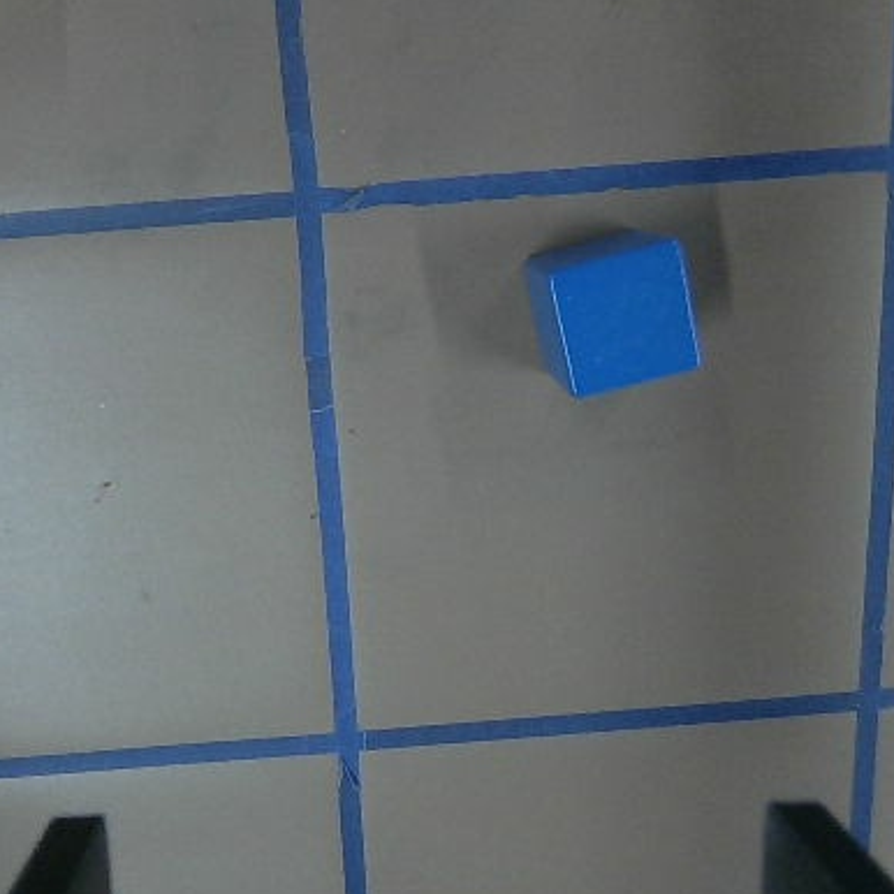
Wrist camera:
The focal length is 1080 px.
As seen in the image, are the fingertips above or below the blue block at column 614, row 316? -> below
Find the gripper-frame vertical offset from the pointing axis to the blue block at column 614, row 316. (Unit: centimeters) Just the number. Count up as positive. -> +7.8
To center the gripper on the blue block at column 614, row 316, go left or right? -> right
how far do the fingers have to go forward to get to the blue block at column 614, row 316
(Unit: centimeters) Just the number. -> 24.1
